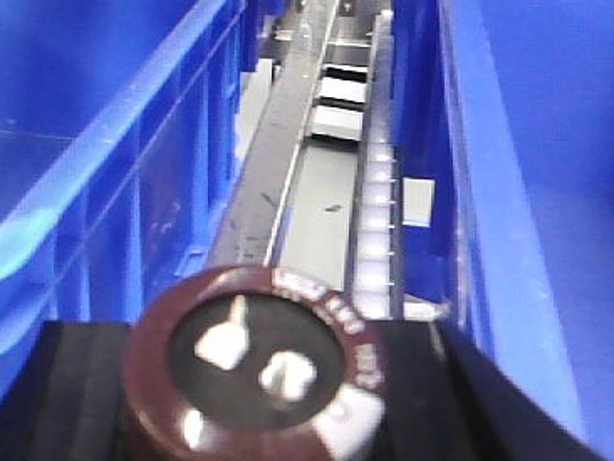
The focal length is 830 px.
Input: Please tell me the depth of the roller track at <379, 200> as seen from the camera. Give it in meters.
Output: Approximately 0.646 meters.
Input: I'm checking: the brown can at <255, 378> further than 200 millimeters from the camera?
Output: no
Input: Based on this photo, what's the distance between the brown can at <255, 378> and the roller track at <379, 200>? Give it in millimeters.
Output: approx 559 millimeters
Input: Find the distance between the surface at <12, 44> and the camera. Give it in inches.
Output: It's 24.1 inches away.
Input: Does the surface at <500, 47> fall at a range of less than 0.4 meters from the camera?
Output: no
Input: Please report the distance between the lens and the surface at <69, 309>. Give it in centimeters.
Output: That's 29.5 centimeters.
